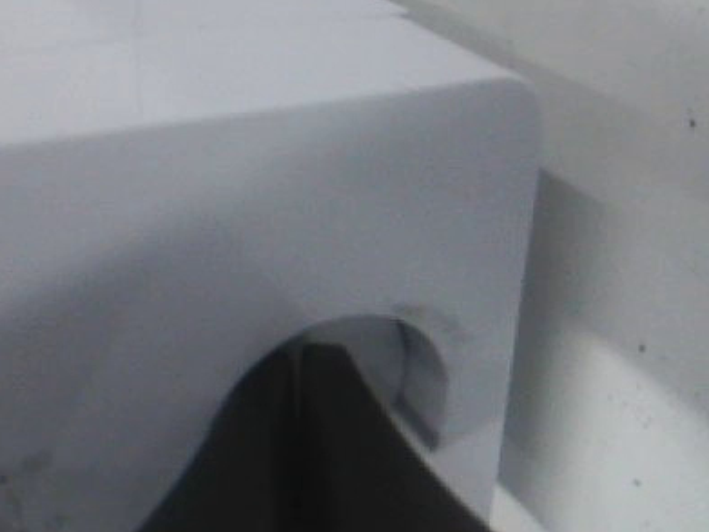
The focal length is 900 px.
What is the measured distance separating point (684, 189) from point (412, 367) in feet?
0.13

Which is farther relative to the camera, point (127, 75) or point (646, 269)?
point (646, 269)

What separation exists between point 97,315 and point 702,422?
7.6cm

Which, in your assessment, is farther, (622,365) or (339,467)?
(622,365)

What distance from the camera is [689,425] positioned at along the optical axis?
121 mm

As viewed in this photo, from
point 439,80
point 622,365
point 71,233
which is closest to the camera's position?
point 71,233

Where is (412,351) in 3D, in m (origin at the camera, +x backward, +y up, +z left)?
(-0.120, -0.011, -0.007)

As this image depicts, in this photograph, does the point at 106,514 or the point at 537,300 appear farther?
the point at 537,300

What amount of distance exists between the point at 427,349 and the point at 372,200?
25 millimetres

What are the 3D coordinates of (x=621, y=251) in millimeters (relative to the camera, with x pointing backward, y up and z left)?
(-127, 2, -36)

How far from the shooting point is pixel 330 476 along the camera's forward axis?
0.09 meters

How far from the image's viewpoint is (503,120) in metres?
0.11

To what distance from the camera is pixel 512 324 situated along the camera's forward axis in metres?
0.12

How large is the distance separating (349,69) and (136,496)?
0.06 m

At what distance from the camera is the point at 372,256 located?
10.4cm

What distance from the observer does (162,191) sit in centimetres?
8.8

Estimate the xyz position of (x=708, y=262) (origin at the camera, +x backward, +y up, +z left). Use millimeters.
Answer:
(-114, 1, -42)

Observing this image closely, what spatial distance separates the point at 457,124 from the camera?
10.5 cm

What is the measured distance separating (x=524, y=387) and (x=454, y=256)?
0.156ft

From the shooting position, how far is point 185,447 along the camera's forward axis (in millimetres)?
103

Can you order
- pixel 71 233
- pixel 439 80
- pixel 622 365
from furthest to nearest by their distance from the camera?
1. pixel 622 365
2. pixel 439 80
3. pixel 71 233

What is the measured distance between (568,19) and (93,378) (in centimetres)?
8.1

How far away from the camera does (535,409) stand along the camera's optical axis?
14.9cm
